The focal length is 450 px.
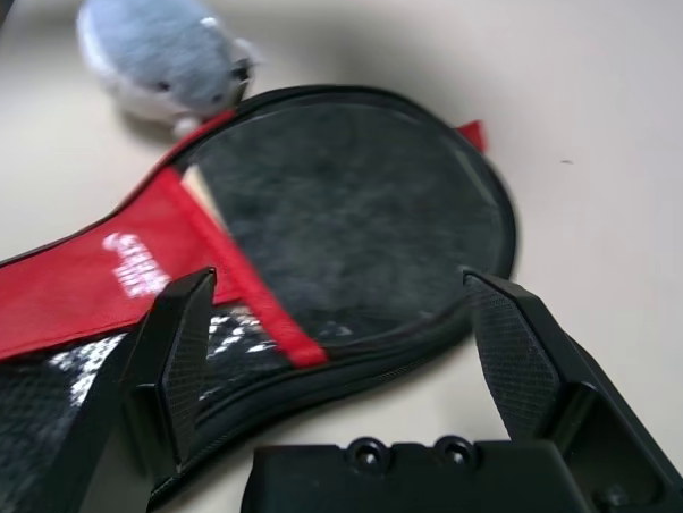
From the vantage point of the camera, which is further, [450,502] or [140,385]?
[140,385]

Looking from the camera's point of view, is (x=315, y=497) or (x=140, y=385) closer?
(x=315, y=497)

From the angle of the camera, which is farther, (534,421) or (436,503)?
(534,421)

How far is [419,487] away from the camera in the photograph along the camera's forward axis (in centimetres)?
5.9

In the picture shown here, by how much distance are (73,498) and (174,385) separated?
0.092 feet

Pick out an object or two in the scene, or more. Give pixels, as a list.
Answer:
- red panel (75, 283)

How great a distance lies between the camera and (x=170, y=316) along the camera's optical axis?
0.097 metres

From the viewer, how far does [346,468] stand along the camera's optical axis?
2.40 inches

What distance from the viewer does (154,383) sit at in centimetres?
7.9

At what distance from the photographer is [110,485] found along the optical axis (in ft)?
0.223

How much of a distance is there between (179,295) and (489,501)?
3.02 inches

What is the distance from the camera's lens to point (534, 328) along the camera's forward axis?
0.097m

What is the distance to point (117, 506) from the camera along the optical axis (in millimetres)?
70

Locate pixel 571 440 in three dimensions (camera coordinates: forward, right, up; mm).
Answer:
(89, 46, -37)

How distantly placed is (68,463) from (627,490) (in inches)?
3.48

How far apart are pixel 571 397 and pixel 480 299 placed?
4.2 cm

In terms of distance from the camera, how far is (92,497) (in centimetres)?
6.2

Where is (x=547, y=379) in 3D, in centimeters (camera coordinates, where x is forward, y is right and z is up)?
(8.9, 4.0, -2.4)
